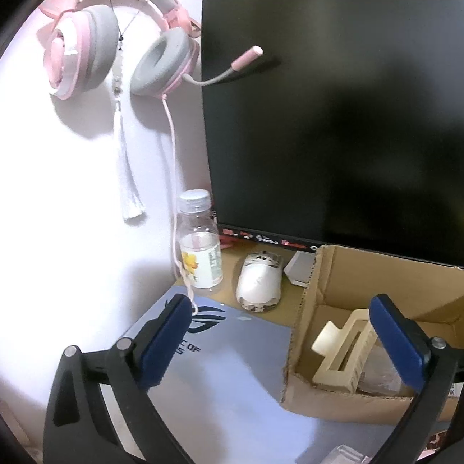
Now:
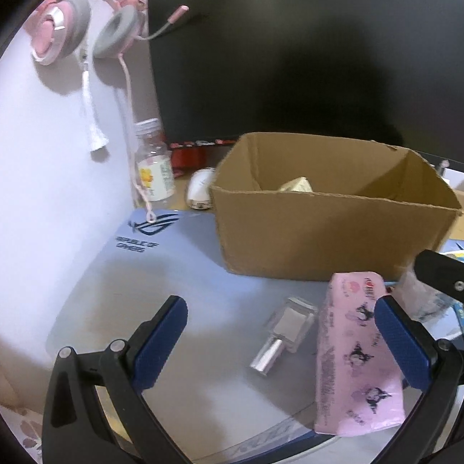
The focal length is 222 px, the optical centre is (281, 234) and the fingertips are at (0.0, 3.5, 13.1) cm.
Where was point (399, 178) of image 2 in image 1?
out of view
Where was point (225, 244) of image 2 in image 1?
[288, 397]
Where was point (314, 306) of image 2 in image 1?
[365, 456]
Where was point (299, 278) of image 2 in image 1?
[354, 423]
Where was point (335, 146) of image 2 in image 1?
[411, 268]
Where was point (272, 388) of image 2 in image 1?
out of view
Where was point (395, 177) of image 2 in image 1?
out of view
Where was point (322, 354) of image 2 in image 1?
out of view
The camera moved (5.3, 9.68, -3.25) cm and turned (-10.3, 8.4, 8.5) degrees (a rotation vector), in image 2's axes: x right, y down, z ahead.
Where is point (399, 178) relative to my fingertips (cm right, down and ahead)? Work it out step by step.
In image 1: out of view, so can't triangulate
Estimated depth ~ 28.7 cm
Right of the camera ~ 17.4 cm
Down from the camera ~ -8.2 cm
From the fingertips = (right, down, depth) - fingertips = (17.4, -8.2, 28.7) - (0.0, 3.5, 13.1) = (17.4, -11.7, 15.6) cm
Would the fingertips close on that exact spot? no
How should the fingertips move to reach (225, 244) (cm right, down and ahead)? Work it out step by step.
In image 1: (288, 397)
Lens distortion: too large to triangulate
Estimated depth ~ 20.0 cm
Right of the camera ~ -5.2 cm
Down from the camera ~ 0.9 cm
From the fingertips = (right, down, depth) - fingertips = (-5.2, 0.9, 20.0) - (0.0, 3.5, 13.1) = (-5.2, -2.6, 6.9) cm
Would the fingertips close on that exact spot? no
